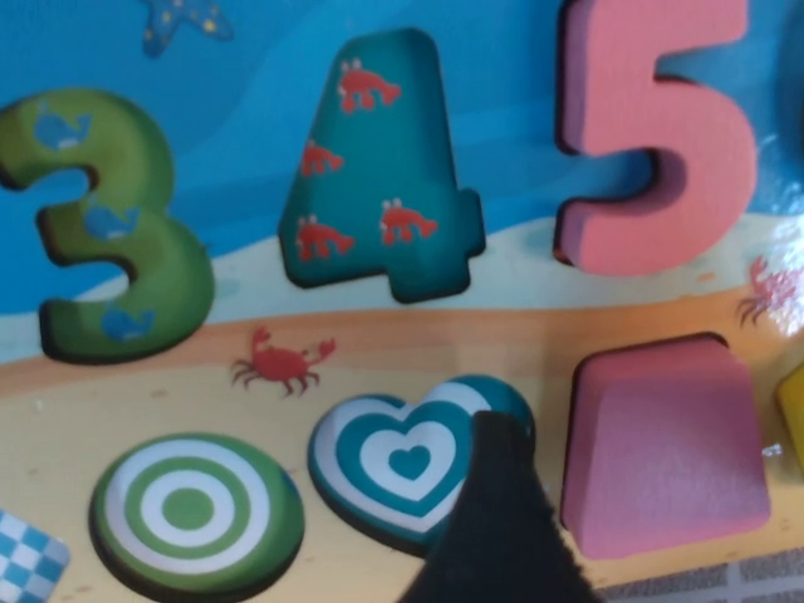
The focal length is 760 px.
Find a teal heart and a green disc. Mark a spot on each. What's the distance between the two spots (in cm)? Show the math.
Teal heart: at (408, 464), depth ≈ 13.0 cm
Green disc: at (196, 515), depth ≈ 13.0 cm
Difference in the image plane ≈ 3.7 cm
Depth difference = 13.0 - 13.0 = 0.0 cm
Distance = √(difference in the image plane² + depth difference²) = √(3.7² + 0.0²) = 3.7 cm
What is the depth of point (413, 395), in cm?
12.3
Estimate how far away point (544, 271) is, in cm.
11.5
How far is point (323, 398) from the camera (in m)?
0.121
